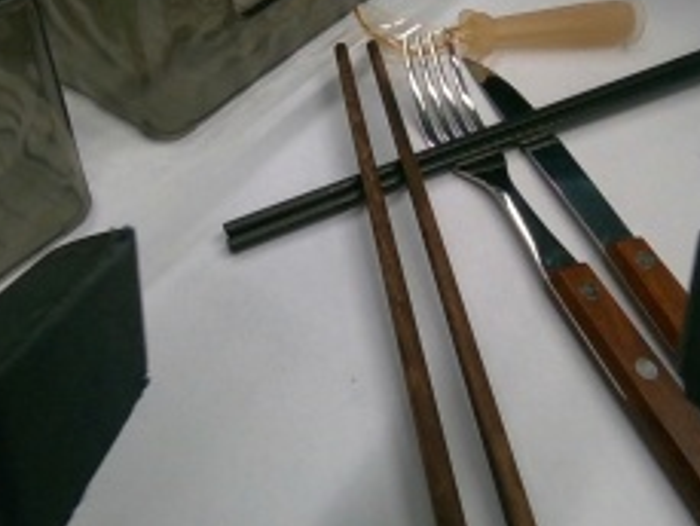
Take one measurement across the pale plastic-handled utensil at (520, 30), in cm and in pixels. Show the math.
Real span ≈ 12.0 cm
Edge pixels: (368, 32), (643, 29)
Span in the image = √((643 − 368)² + (32 − 29)²) = 275 px
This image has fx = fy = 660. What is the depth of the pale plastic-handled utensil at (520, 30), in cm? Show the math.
Depth = focal length × real span ÷ span in the image = 660 × 12.0 ÷ 275 = 28.8 cm
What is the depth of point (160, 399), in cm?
16.4
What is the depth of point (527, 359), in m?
0.182
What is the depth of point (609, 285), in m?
0.200
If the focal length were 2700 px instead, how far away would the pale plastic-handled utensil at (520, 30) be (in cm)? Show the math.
Depth = focal length × real span ÷ span in the image = 2700 × 12.0 ÷ 275 = 117.8 cm
